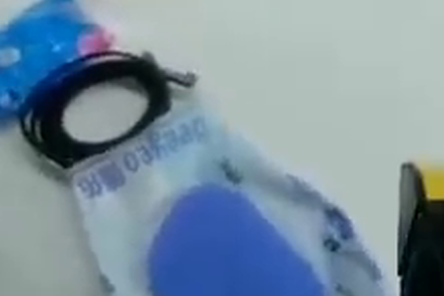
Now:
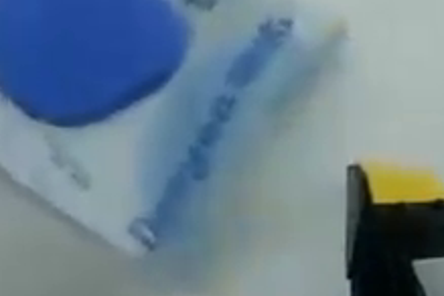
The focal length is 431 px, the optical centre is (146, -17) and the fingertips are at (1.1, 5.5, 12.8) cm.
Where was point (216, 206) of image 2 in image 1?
out of view
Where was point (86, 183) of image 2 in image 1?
out of view
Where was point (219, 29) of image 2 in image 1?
out of view
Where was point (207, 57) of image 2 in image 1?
out of view
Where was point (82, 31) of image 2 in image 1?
[248, 285]
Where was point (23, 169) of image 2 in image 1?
out of view
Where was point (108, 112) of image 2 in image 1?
out of view
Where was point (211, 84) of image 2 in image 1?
out of view
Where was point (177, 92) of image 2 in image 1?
out of view
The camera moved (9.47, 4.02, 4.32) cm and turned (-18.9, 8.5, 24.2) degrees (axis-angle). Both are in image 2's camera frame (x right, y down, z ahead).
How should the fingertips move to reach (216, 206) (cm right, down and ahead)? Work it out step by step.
In image 1: out of view, so can't triangulate
Estimated depth ≈ 13.2 cm
Right of the camera ≈ 2.4 cm
Down from the camera ≈ 7.6 cm
From the fingertips = (right, down, depth) − fingertips = (2.4, 7.6, 13.2) − (1.1, 5.5, 12.8) = (1.3, 2.1, 0.4) cm
Between the fingers? no
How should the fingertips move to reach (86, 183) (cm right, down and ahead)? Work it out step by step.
In image 1: out of view, so can't triangulate
Estimated depth ≈ 14.2 cm
Right of the camera ≈ -2.2 cm
Down from the camera ≈ 7.2 cm
From the fingertips = (right, down, depth) − fingertips = (-2.2, 7.2, 14.2) − (1.1, 5.5, 12.8) = (-3.3, 1.7, 1.4) cm
Between the fingers? maybe
